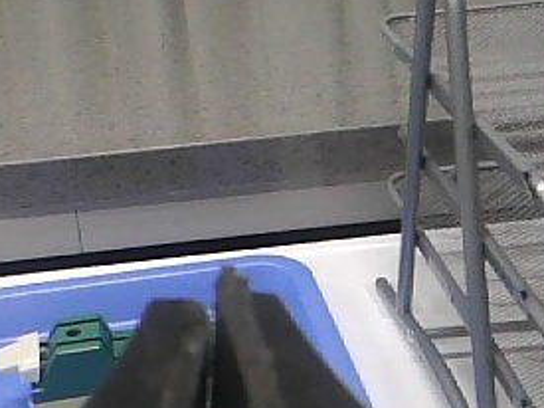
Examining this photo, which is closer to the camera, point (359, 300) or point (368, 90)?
point (359, 300)

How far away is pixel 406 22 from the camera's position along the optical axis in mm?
682

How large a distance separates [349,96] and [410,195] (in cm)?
22.7

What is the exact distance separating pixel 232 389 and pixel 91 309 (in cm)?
59.0

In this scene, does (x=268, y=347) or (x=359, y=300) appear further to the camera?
(x=359, y=300)

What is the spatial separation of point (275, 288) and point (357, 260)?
95 millimetres

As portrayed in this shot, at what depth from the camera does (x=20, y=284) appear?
28.71 inches

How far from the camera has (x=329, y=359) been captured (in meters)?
0.589

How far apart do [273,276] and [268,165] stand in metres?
0.101

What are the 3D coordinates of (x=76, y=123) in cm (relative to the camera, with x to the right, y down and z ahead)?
(-16.2, -6.6, 79.0)

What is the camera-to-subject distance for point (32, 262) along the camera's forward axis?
2.508 ft

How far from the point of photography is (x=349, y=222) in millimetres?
790

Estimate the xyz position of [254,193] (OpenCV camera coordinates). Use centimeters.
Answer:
(-1.4, -0.9, 76.2)

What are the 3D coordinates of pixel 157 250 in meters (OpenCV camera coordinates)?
(-0.092, 0.037, 0.777)

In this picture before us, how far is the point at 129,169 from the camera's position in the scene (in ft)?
2.412

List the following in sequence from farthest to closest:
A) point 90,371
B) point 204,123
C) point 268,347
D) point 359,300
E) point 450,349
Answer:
point 204,123 > point 359,300 > point 450,349 > point 90,371 > point 268,347

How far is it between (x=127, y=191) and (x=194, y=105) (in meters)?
0.112

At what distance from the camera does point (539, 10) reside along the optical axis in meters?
0.681

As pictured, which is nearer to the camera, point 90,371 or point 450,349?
point 90,371

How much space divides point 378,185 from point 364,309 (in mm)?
123

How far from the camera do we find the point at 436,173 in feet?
1.855

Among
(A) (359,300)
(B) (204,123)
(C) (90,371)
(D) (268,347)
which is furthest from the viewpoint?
(B) (204,123)

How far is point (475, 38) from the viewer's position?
0.671 m
